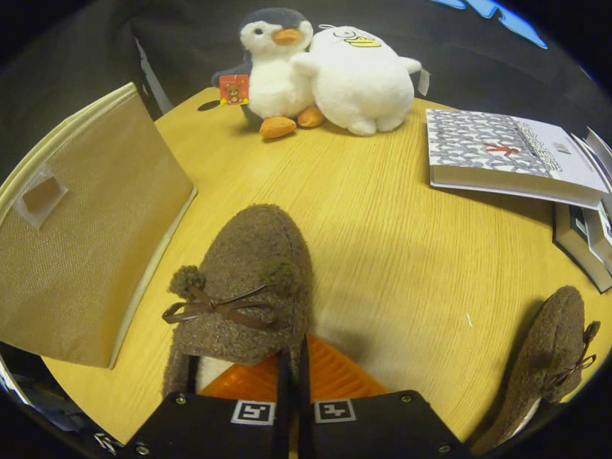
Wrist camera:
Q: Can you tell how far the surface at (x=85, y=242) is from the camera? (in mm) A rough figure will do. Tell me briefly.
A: The surface at (x=85, y=242) sits 137 millimeters from the camera.
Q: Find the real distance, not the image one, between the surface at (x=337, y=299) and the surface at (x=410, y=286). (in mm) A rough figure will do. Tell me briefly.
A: The Euclidean distance from the surface at (x=337, y=299) to the surface at (x=410, y=286) measures 66 millimeters.
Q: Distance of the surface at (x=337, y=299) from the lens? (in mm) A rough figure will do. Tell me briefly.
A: The range from the camera to the surface at (x=337, y=299) is 194 millimeters.
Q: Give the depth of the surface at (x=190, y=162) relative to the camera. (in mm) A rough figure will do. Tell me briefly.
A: The depth of the surface at (x=190, y=162) is 331 millimeters.
